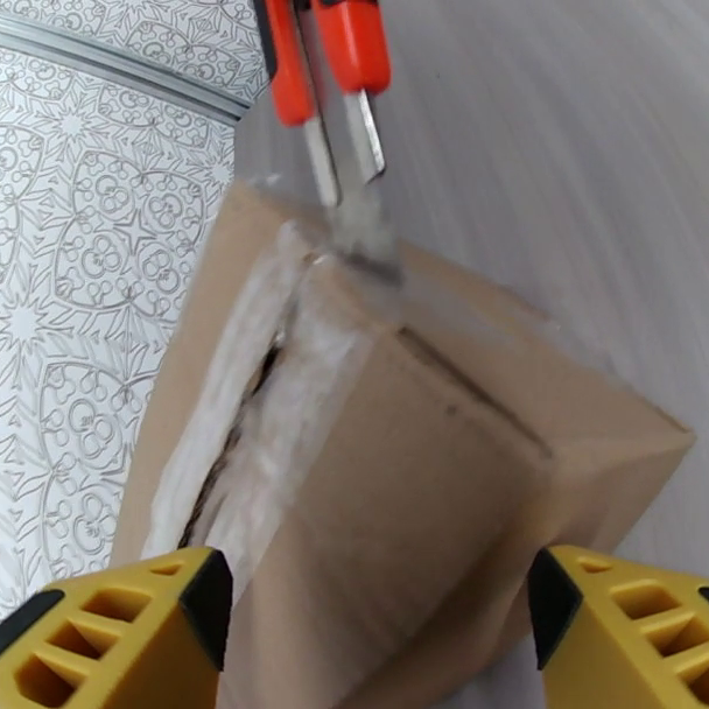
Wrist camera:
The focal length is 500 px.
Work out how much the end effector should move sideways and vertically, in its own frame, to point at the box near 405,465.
Right by 3 mm, then up by 25 mm.
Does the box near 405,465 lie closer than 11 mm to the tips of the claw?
No.
